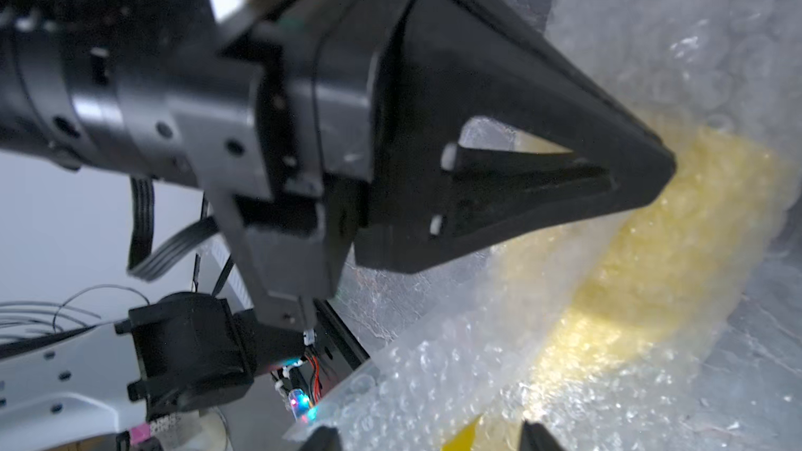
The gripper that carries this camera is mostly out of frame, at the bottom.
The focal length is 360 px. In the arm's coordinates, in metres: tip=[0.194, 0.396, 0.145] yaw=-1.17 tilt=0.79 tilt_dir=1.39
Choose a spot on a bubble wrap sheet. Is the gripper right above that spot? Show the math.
Bubble wrap sheet: at (732, 24)
Spot straight below the gripper: (514, 381)
Gap right in the image ≈ 0.057 m
Gap up in the image ≈ 0.101 m
Image right, in the arm's axes = (cos(yaw), sin(yaw)) = (cos(-1.17), sin(-1.17)) = (0.390, -0.921)
Image up, in the arm's axes = (-sin(yaw), cos(yaw)) = (0.921, 0.390)
Move = gap right × image right + gap up × image up = 0.057 × (0.390, -0.921) + 0.101 × (0.921, 0.390) = (0.115, -0.013) m
Goal = tip + move = (0.194, 0.396) + (0.115, -0.013) = (0.309, 0.383) m
Distance to move = √(0.115² + (-0.013)²) = 0.116 m
Lined up (within 0.02 m)? 0.116 ≥ 0.02, so no
